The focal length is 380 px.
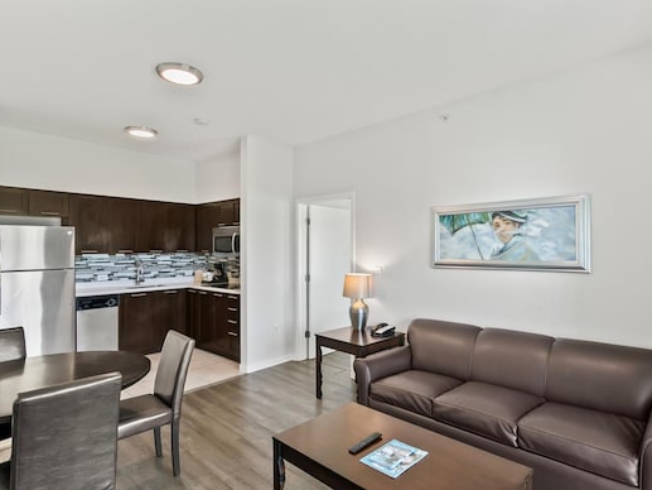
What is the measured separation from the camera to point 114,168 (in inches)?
216

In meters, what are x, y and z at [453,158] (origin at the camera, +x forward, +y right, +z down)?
(3.53, 1.20, -0.81)

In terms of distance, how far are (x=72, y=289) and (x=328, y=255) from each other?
3114 mm

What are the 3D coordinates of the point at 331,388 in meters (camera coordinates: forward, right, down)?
(4.09, 0.06, 1.53)

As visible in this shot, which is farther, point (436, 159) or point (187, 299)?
point (187, 299)

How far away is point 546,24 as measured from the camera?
7.56 ft

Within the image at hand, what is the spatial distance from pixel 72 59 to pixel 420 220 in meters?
3.11

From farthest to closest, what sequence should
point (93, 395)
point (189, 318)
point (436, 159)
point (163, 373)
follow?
point (189, 318), point (436, 159), point (163, 373), point (93, 395)

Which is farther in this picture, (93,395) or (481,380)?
(481,380)

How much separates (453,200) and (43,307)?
457 centimetres

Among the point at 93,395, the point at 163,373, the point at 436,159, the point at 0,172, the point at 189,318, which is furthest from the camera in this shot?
the point at 189,318

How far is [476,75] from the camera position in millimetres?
2982

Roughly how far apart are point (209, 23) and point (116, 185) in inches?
150

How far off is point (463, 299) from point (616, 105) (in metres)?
1.87

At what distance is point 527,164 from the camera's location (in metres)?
3.03

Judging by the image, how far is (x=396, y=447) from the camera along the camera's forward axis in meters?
1.90

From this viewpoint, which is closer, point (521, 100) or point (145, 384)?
point (521, 100)

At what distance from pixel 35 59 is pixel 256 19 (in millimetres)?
1779

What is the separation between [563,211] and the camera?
2.80m

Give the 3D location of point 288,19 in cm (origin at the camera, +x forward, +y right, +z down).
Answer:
(235, -22, -135)

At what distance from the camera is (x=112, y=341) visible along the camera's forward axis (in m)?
5.05

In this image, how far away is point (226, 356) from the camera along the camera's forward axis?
521 centimetres

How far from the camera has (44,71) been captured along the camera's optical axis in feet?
10.3
